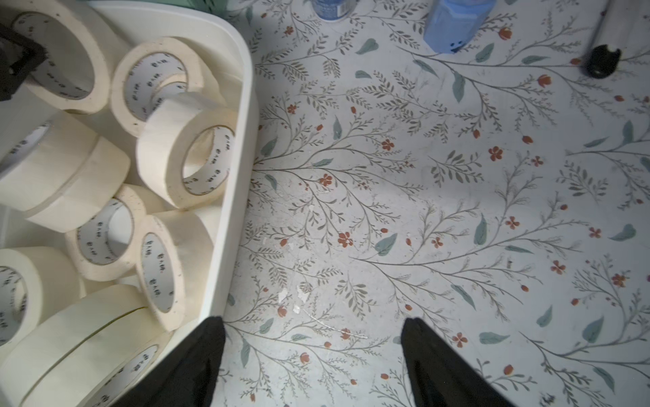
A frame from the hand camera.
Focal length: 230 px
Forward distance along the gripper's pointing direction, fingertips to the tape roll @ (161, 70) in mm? 268
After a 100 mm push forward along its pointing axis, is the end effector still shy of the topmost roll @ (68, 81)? Yep.
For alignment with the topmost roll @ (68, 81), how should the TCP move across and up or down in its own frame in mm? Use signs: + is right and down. (-312, -84)
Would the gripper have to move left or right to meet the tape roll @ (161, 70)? left
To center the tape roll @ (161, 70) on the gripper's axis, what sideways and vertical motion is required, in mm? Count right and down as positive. (-201, -96)
